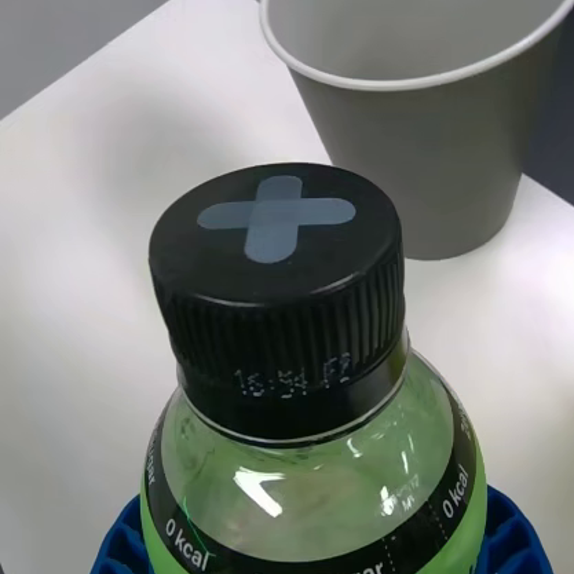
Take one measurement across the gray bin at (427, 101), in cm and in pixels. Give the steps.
Real span ~ 19.3 cm
Edges: (261, 3), (536, 93)
Span in pixels = sqrt((536 - 261)**2 + (93 - 3)**2) = 289 px
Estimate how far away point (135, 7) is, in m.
1.598
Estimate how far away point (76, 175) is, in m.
0.685
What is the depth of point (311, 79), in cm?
32.9
